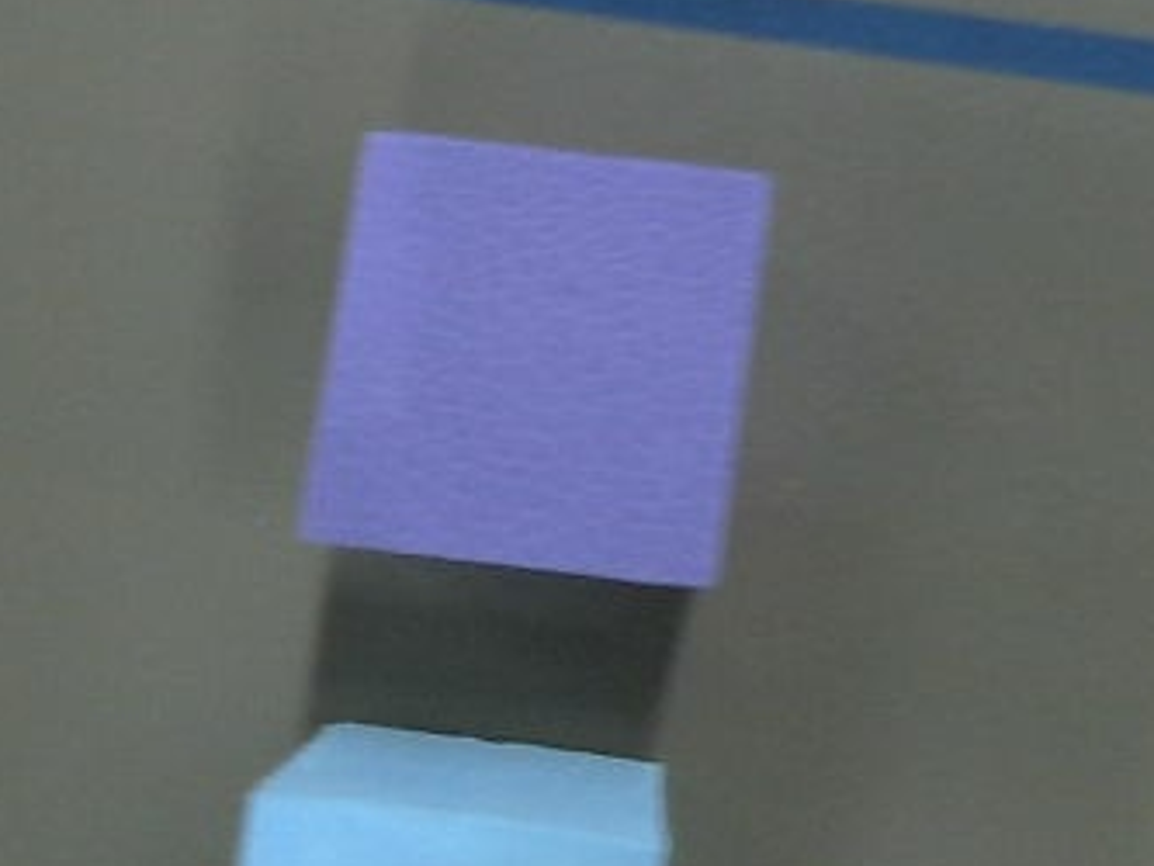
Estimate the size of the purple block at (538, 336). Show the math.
Physical span: about 6.0 cm
Edges: (510, 562), (562, 153)
Span in pixels = sqrt((562 - 510)^2 + (562 - 153)^2) = 412 px
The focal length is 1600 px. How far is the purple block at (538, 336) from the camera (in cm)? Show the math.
Depth = focal length * physical span / span in pixels = 1600 * 6.0 / 412 = 23.3 cm
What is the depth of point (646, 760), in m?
0.285
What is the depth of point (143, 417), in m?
0.295
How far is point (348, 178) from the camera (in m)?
0.299
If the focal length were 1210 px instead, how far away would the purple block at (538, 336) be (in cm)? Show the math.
Depth = focal length * physical span / span in pixels = 1210 * 6.0 / 412 = 17.6 cm
